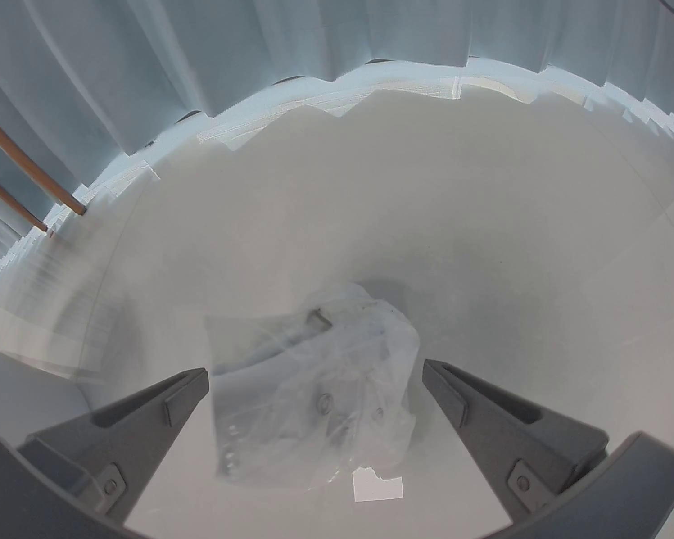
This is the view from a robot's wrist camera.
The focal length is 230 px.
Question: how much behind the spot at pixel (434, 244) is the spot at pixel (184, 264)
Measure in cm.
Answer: 3.0

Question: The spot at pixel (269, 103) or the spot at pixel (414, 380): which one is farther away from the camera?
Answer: spot at pixel (269, 103)

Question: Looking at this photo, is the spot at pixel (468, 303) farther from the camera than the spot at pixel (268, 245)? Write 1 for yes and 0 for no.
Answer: 0

